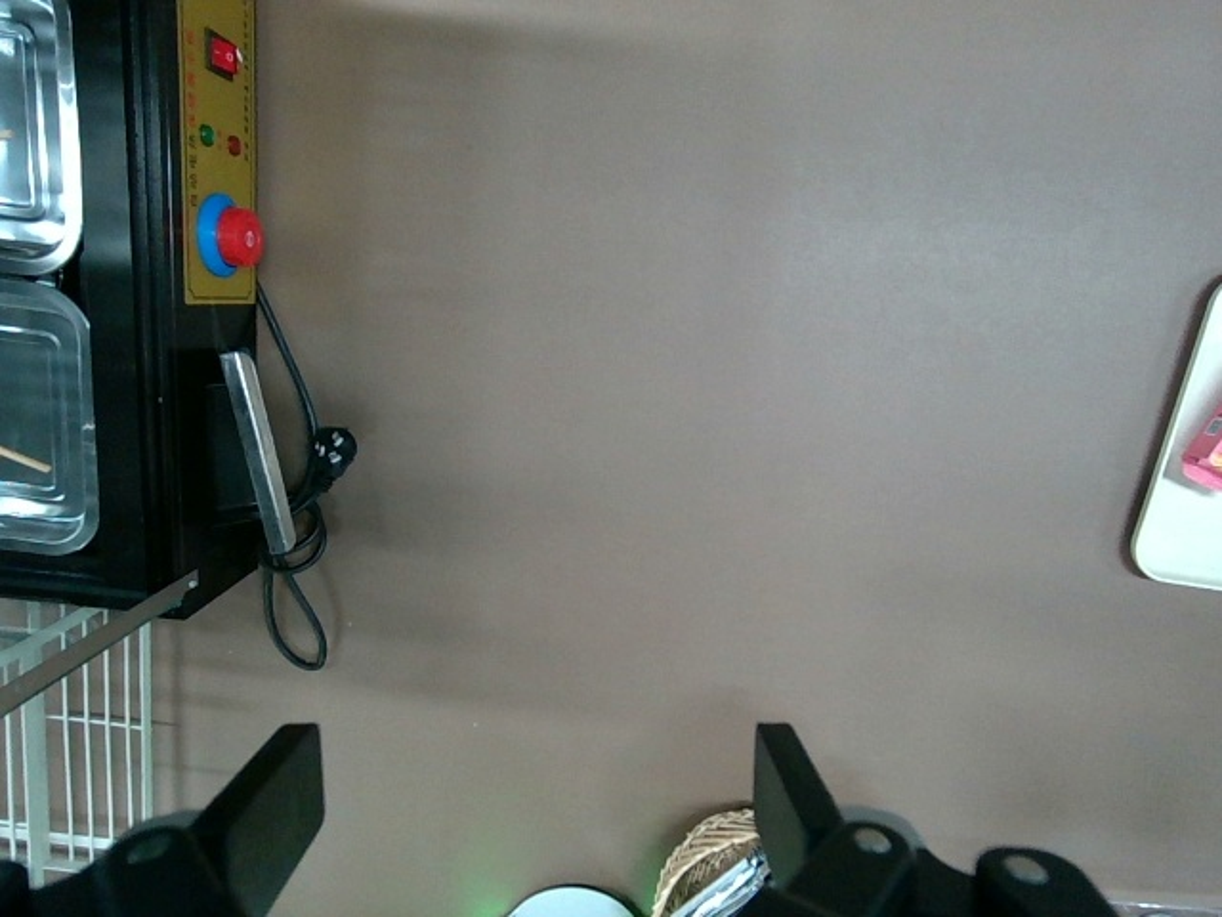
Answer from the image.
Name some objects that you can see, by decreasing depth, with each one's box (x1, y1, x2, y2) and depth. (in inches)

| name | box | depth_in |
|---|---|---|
| white wire rack | [0, 602, 153, 886] | 27.6 |
| wicker basket | [651, 808, 760, 917] | 25.4 |
| white tray | [1132, 287, 1222, 590] | 23.8 |
| clear plastic container | [0, 279, 97, 556] | 19.2 |
| black electric machine | [0, 0, 263, 617] | 18.1 |

